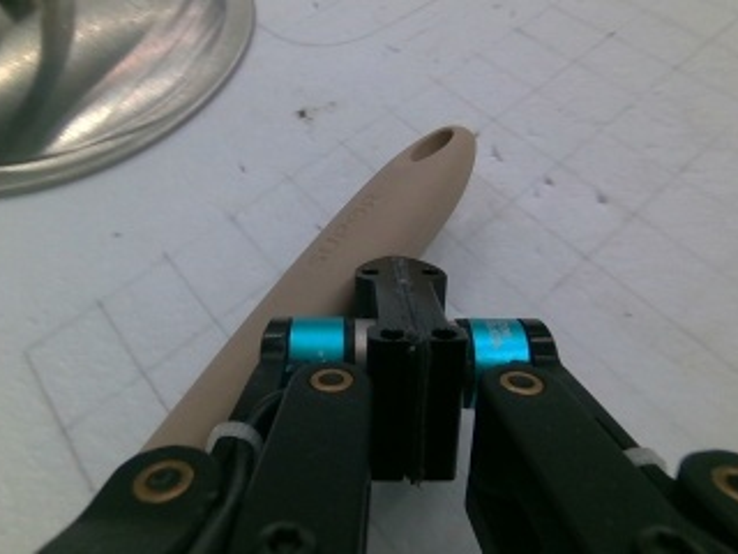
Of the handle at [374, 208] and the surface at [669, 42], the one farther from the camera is the surface at [669, 42].
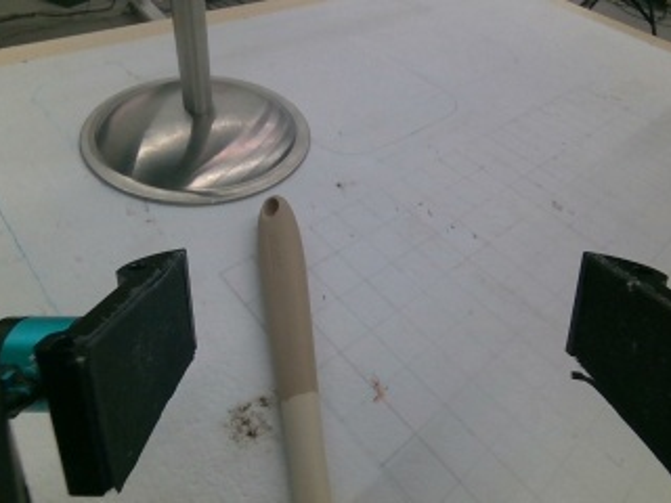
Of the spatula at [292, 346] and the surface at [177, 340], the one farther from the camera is the spatula at [292, 346].
